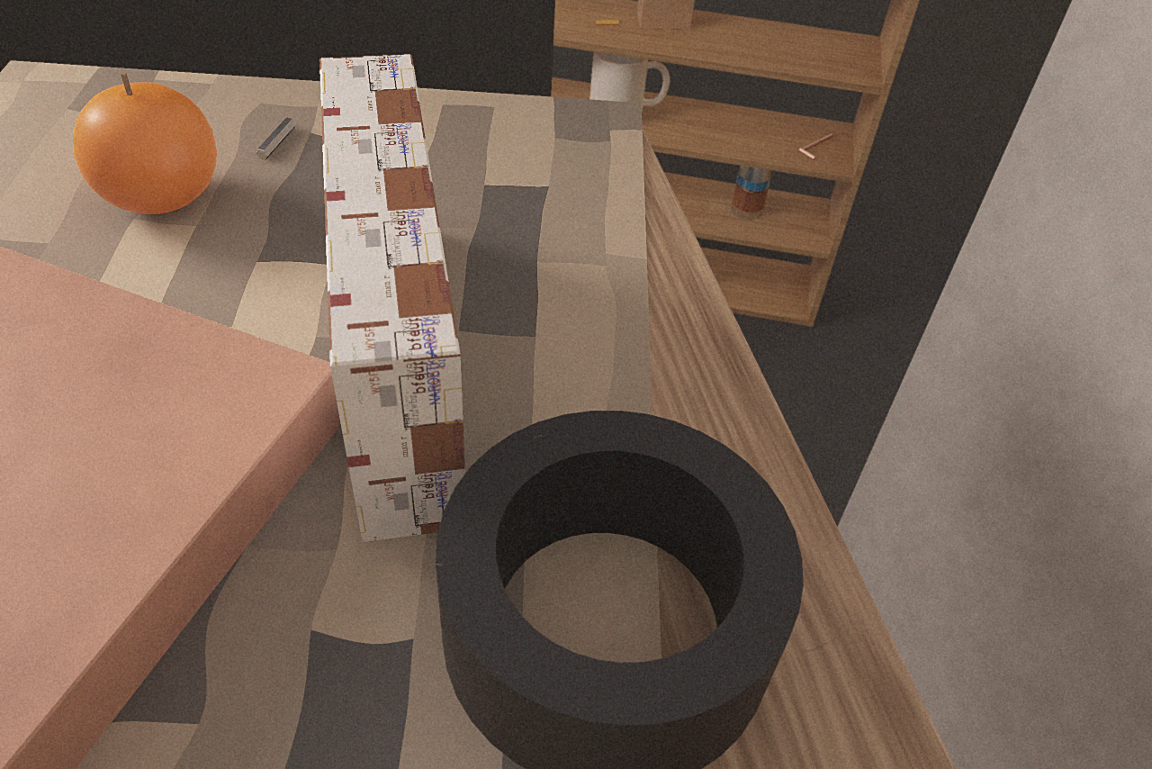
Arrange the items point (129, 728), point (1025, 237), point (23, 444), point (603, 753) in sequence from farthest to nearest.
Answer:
point (1025, 237), point (23, 444), point (129, 728), point (603, 753)

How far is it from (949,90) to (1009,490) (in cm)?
181.5

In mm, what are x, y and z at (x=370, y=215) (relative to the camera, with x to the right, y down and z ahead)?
(-70, -57, 328)

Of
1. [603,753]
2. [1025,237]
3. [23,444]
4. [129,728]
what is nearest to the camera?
[603,753]

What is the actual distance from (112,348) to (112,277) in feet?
0.286

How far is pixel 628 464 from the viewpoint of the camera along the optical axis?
0.325 m

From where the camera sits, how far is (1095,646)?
2.027 ft

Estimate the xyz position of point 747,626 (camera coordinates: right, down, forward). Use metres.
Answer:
(0.050, 0.070, 0.279)

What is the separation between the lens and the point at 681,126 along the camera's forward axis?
1.503 metres

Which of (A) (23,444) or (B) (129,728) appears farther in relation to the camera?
(A) (23,444)

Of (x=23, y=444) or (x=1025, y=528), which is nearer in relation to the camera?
(x=23, y=444)

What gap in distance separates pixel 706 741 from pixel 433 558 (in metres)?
0.117

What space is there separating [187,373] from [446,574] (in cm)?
14.1

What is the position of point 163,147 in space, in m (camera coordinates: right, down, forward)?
(-0.184, -0.106, 0.430)

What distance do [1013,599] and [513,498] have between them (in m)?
0.528

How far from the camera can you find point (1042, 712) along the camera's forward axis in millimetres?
679

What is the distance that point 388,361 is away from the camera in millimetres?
283

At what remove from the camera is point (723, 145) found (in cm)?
147.3

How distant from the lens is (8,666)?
27.5 centimetres

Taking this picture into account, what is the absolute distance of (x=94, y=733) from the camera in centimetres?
29.0

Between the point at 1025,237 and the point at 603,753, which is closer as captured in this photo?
the point at 603,753

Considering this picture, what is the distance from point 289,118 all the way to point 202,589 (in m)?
0.291

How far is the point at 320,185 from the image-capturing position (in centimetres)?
49.0
